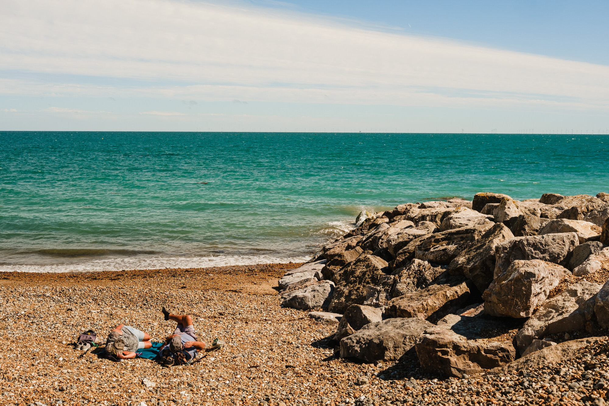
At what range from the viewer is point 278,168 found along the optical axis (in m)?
54.3

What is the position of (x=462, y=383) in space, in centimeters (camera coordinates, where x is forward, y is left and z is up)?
(618, -226, -259)

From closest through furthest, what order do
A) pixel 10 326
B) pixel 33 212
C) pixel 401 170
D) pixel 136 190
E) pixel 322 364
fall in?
pixel 322 364 → pixel 10 326 → pixel 33 212 → pixel 136 190 → pixel 401 170

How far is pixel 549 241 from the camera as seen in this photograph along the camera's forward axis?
28.4ft

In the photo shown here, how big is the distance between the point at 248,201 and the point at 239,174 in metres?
16.3

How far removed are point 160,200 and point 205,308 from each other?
71.3 feet

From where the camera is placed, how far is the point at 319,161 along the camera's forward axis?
64188mm

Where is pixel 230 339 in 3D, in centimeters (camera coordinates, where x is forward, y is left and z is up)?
(935, 159, -296)

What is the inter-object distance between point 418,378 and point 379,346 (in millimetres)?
974

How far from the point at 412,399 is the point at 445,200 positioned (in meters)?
26.5

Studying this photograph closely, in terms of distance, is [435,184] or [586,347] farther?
[435,184]

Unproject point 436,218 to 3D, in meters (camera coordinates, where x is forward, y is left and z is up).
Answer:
(15.45, -4.73, -0.54)

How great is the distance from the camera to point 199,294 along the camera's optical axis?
13.0 metres

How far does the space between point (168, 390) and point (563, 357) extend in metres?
5.95

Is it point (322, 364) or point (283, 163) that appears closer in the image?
point (322, 364)

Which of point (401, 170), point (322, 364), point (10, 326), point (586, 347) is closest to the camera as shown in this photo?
point (586, 347)

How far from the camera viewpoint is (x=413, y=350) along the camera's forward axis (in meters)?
7.49

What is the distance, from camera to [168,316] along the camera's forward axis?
9.36 meters

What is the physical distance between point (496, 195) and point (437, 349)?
39.8ft

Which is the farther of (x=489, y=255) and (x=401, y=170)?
(x=401, y=170)

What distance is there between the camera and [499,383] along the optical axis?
230 inches

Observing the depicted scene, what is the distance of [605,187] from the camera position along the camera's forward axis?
37594 millimetres

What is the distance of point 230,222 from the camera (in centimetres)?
2500
